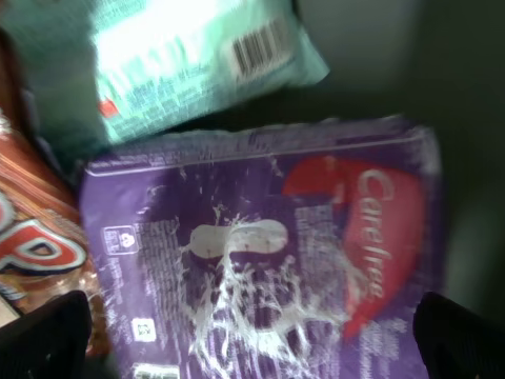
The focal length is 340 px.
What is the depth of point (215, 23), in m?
0.12
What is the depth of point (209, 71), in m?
0.12
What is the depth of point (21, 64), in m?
0.10
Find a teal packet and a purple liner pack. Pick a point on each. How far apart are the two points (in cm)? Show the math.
Teal packet: at (138, 64), depth ≈ 11.6 cm
Purple liner pack: at (264, 227), depth ≈ 11.2 cm
Offset across the image ≈ 7.0 cm
Depth offset = 11.6 − 11.2 = 0.4 cm
Straight-line distance = √(offset across the image² + depth offset²) = √(7.0² + 0.4²) = 7.0 cm
